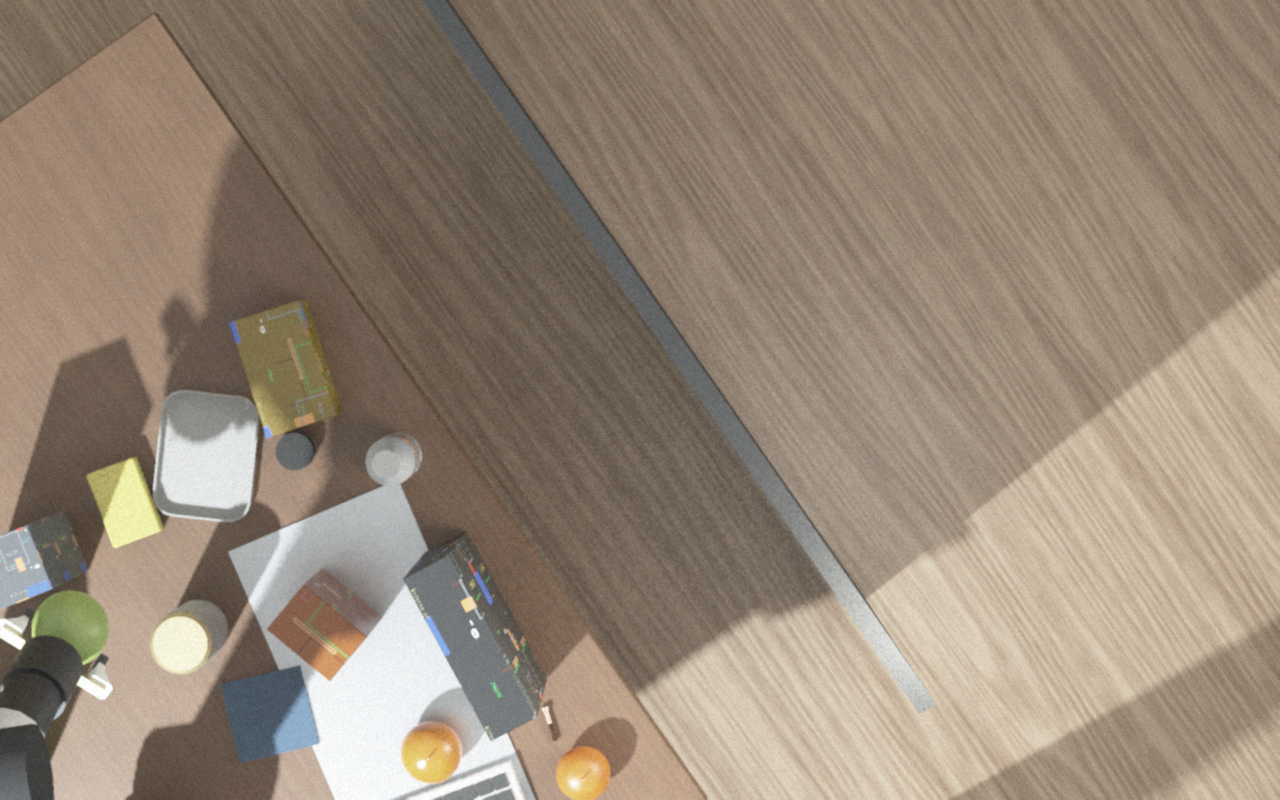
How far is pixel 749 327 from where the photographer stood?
363.8 cm

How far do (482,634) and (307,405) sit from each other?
36.3 centimetres

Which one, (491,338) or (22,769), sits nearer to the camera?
(22,769)

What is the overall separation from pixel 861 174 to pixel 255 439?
3.401ft

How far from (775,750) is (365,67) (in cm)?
107.8

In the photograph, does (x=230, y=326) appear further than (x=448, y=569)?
Yes

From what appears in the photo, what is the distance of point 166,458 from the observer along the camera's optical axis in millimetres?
2985

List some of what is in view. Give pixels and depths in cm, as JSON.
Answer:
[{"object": "sponge", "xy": [125, 501], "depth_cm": 296.4}, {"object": "tile", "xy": [270, 714], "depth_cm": 299.4}]

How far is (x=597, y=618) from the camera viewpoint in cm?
365.7

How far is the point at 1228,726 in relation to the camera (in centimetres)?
366.0

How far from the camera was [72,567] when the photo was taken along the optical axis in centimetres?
292.5

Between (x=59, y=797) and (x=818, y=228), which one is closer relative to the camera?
(x=59, y=797)

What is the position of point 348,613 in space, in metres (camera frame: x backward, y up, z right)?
(-2.866, -0.227, -0.310)

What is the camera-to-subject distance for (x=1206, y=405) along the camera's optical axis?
3.640m

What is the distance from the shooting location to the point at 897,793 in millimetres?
3666

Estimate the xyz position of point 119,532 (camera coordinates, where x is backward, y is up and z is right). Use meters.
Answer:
(-2.965, -0.146, -0.573)

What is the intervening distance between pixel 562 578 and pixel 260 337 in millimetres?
856

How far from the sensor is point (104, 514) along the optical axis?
296.4cm
